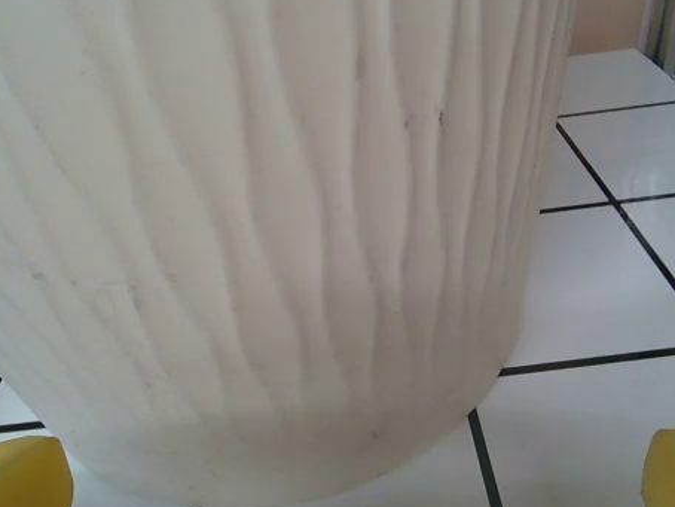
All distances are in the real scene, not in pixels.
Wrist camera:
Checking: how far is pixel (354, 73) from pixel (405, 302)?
6.5 centimetres
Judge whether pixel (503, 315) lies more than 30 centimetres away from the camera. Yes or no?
no
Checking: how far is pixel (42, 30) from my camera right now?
8.8 centimetres
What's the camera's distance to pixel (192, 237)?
11.7 centimetres
